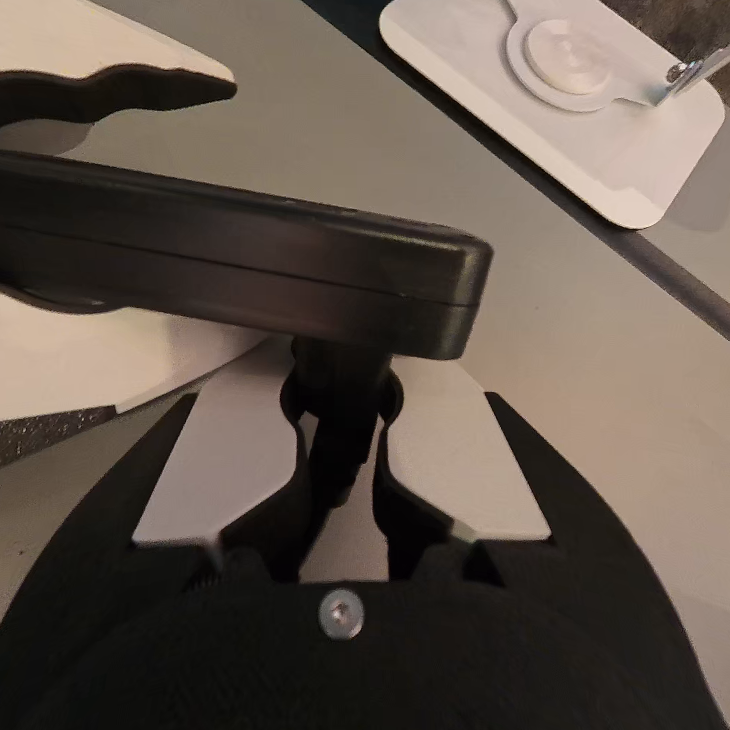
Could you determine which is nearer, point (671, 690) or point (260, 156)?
point (671, 690)

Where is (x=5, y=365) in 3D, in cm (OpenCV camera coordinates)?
(-7.1, 0.0, 7.3)

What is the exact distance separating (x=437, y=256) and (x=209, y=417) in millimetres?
60

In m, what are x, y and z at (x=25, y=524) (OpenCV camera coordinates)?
(-0.136, 0.063, 0.151)

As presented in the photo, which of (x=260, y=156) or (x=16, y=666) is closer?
(x=16, y=666)

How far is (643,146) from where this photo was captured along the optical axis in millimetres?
260

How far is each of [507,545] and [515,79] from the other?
30.0 centimetres

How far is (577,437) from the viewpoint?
8.13 inches

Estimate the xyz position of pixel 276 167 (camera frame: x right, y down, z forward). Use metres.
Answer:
(-0.050, -0.111, 0.208)

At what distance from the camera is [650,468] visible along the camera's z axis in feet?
0.69

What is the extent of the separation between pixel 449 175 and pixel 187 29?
182mm

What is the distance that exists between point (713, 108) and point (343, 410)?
0.37m

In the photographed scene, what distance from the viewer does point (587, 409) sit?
0.21 m

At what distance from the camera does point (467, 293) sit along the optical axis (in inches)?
2.91

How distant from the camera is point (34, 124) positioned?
10.0cm

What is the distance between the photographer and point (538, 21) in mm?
265

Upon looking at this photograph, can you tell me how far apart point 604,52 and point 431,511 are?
0.35m

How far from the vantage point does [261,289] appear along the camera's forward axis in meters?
0.07

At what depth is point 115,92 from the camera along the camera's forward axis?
0.09 metres
